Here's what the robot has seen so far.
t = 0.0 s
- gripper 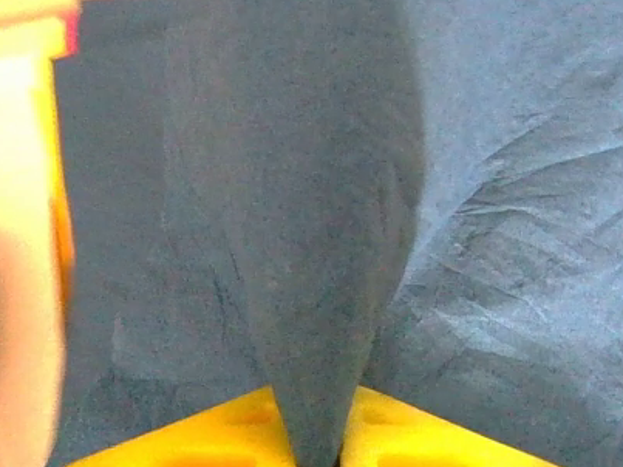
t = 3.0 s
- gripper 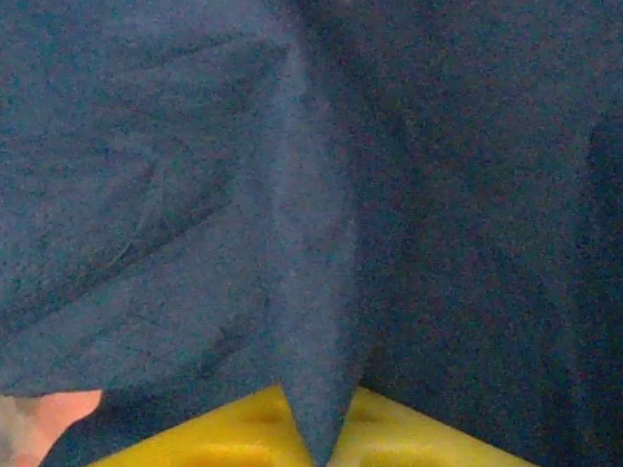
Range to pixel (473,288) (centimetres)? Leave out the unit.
11.7
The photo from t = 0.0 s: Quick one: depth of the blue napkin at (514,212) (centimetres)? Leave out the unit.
17.9
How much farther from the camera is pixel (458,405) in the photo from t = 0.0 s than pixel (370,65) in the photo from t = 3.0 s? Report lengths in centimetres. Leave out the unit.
5.4
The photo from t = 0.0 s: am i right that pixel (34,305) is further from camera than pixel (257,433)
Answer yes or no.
Yes
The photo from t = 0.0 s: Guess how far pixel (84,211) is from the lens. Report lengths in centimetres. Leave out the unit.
22.1
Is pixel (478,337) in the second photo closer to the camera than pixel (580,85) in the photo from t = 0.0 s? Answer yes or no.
Yes
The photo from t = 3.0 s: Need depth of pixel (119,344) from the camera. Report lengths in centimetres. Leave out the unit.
10.2
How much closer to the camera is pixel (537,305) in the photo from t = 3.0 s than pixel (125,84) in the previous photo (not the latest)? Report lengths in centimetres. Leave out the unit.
10.0
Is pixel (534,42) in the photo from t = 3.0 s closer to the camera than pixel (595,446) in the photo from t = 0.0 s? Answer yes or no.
Yes
